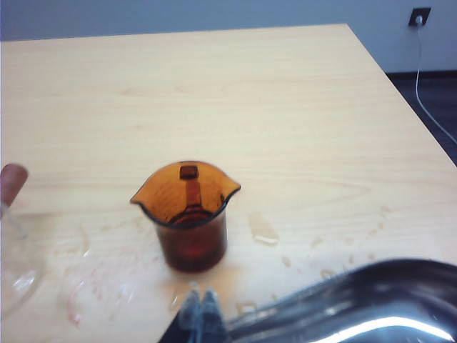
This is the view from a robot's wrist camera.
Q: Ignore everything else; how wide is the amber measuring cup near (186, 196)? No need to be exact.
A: About 0.06 meters
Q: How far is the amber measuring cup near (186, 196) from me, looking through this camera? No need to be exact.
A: About 0.24 meters
